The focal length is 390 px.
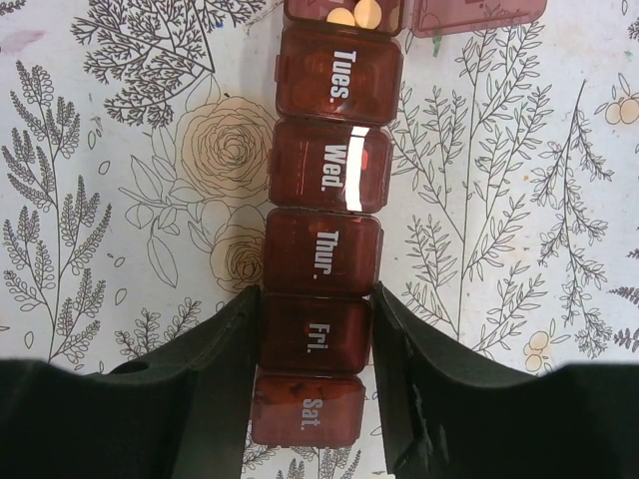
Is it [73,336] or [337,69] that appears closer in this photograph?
[337,69]

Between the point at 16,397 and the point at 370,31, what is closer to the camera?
the point at 16,397

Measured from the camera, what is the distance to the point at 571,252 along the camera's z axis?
169mm

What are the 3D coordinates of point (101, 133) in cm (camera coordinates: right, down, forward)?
(-7.7, -3.9, 13.7)

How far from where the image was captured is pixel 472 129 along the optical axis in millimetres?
155

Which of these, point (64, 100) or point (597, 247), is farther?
point (597, 247)

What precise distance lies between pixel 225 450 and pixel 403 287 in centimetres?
9.5

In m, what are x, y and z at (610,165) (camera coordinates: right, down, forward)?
(0.124, -0.034, 0.165)

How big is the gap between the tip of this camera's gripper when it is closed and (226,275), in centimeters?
3.5

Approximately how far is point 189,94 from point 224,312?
0.080 meters

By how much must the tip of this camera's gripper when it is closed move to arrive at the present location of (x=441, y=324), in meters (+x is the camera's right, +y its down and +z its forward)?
(0.053, 0.015, 0.016)

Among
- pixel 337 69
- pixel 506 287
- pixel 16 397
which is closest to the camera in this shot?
pixel 16 397

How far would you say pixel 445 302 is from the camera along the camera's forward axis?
16.4 centimetres

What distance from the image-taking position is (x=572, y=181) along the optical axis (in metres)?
0.164

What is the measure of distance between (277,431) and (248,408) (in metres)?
0.023

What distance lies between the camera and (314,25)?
11.9cm

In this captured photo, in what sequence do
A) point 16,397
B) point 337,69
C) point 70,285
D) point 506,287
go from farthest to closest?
point 506,287
point 70,285
point 337,69
point 16,397

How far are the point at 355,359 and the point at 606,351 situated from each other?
0.128 meters

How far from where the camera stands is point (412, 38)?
0.147 m

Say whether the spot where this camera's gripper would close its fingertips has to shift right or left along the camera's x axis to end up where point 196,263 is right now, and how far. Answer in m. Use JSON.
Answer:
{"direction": "left", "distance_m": 0.045}

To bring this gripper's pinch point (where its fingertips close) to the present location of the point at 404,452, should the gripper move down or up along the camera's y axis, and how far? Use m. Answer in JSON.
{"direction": "down", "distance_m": 0.028}

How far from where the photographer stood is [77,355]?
147 mm

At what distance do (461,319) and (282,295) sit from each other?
8.2 cm

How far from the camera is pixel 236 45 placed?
0.456 feet

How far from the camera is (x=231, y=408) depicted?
96 millimetres

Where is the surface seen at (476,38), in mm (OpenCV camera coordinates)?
(61, -79, 150)

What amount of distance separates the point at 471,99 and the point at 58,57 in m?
0.151
